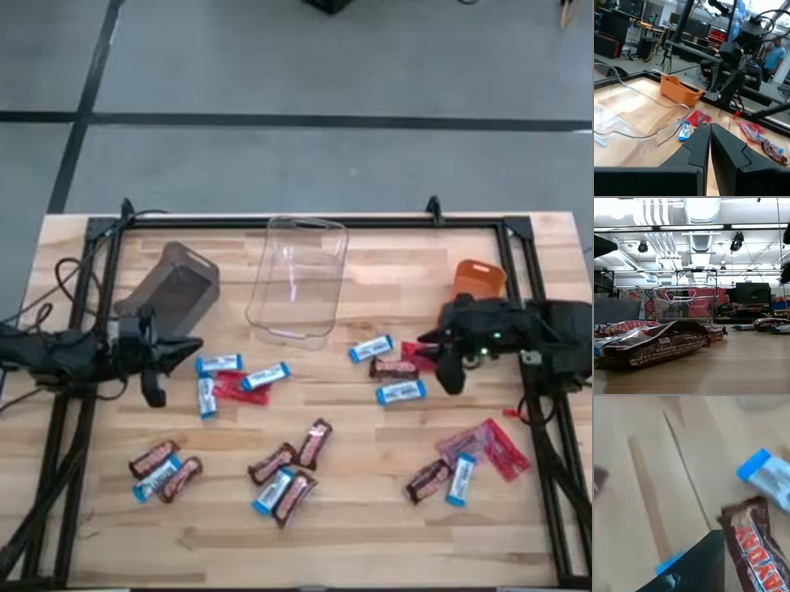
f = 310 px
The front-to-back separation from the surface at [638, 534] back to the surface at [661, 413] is 5.6 cm.
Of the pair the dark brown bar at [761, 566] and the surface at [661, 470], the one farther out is the surface at [661, 470].
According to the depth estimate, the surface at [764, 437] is 26.6 cm from the camera.
